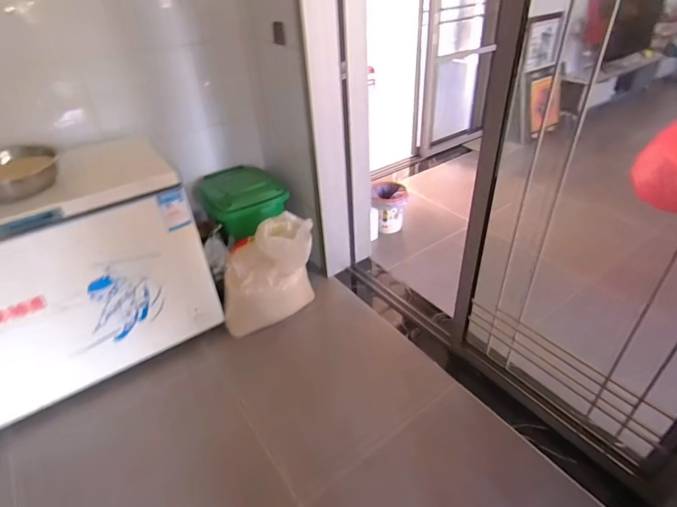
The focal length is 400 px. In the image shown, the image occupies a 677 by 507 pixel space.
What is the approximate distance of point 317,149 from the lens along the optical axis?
1.981 meters

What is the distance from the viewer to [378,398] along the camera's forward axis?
1821 millimetres

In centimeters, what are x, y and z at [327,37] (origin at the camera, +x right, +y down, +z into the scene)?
(-4.5, -93.4, 174.2)

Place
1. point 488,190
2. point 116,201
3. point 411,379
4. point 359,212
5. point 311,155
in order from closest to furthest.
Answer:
point 488,190 < point 116,201 < point 411,379 < point 311,155 < point 359,212

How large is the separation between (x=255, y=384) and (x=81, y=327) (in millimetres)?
753

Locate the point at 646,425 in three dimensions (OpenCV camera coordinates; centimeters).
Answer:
(100.2, 56.1, 128.7)

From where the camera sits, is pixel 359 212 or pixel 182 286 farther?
pixel 359 212

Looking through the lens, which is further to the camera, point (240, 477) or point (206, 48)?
point (206, 48)

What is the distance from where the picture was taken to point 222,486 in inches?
64.95

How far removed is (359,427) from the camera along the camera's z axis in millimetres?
1775

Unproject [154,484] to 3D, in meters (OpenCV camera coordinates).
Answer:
(-0.709, 0.893, 1.577)

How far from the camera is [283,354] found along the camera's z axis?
1.914 m

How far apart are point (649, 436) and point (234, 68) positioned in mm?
2401

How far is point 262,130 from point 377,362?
147.9cm

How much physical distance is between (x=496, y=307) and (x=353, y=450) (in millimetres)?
854

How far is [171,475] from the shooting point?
161.4 cm

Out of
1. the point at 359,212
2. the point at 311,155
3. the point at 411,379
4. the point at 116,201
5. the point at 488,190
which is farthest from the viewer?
the point at 359,212

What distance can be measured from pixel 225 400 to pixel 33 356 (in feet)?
2.515

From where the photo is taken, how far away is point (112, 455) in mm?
1559

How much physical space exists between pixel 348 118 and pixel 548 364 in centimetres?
143.8

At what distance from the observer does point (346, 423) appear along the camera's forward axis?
1.791 meters

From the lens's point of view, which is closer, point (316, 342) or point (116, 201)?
point (116, 201)

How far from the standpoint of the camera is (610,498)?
54.10 inches
